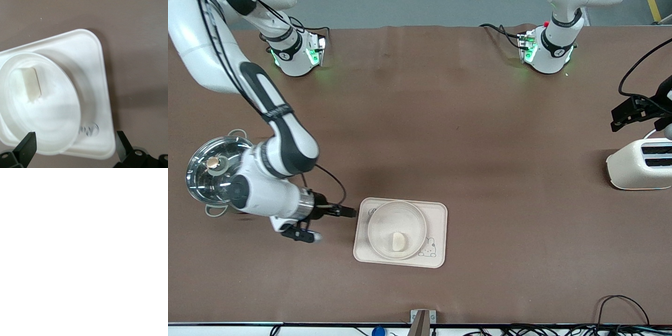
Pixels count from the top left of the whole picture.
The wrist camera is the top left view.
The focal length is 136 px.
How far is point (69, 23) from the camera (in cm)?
21.8
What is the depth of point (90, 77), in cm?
22.2
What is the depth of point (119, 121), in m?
0.224
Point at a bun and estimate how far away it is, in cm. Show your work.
Position in the image: (28, 85)
Edges: (22, 68), (26, 102)
Span in the image = √((26 − 22)² + (102 − 68)²) = 34 px
Physical span ≈ 6.0 cm
Depth = focal length × physical span / span in the image = 136 × 6.0 / 34 = 24.0 cm
